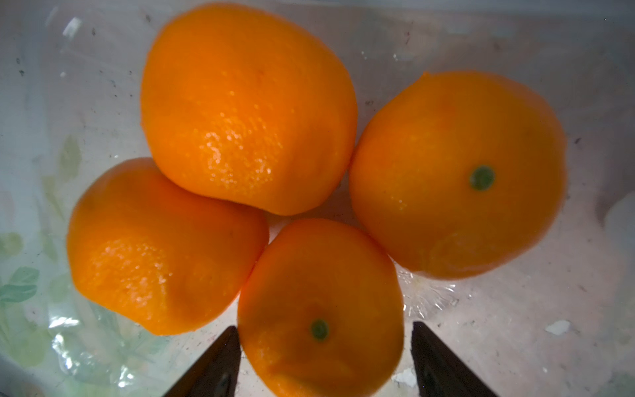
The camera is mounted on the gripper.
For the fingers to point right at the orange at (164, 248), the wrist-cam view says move up.
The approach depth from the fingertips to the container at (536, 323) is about 3 cm.
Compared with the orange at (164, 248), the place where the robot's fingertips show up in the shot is lower.
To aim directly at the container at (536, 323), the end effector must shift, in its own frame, down.
